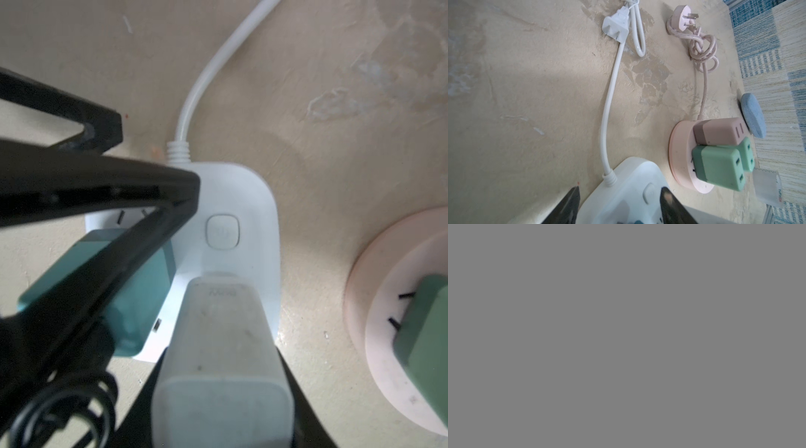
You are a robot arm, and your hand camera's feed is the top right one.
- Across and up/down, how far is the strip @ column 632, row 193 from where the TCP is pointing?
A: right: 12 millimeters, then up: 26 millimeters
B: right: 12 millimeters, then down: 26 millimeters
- B
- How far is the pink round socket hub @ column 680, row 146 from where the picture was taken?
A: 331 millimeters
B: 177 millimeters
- B
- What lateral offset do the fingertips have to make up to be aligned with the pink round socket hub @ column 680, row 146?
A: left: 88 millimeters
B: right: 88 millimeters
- B
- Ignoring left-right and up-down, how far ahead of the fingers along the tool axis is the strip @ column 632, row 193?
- 6 millimeters
